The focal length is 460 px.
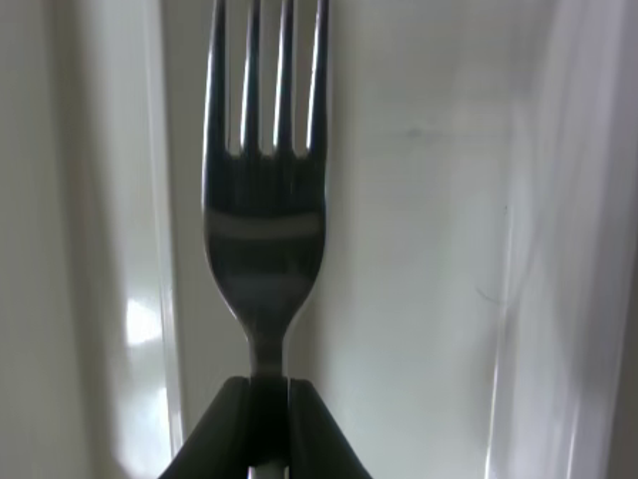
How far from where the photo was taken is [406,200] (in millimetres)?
148

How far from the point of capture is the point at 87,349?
0.668ft

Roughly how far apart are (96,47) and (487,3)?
0.14 m

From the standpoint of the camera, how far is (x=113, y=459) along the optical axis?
21.4 centimetres

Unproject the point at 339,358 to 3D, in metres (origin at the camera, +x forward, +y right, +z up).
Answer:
(0.166, 0.007, -0.042)

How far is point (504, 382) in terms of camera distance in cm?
14.9

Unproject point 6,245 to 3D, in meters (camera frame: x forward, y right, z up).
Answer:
(0.172, -0.126, -0.003)

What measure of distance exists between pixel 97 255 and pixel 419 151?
14.2 cm

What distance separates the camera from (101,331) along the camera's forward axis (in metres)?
0.20

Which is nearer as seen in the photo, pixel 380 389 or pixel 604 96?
pixel 604 96

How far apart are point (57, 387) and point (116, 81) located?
0.14 metres

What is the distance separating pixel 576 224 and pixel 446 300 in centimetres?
4.1

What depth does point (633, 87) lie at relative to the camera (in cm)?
12.4

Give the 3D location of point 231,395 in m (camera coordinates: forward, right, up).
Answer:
(0.082, -0.016, -0.028)

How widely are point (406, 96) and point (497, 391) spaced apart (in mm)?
95

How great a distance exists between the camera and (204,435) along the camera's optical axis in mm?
67

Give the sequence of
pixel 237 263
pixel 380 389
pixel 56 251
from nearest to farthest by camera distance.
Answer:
pixel 237 263 → pixel 380 389 → pixel 56 251

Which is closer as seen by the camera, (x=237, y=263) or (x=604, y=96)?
(x=237, y=263)

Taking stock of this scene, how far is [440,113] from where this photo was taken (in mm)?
139

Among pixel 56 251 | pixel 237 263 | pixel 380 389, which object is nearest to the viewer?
pixel 237 263

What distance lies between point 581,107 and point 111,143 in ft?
0.53

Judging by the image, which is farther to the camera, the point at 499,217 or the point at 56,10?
the point at 56,10

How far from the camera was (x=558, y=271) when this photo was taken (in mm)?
138
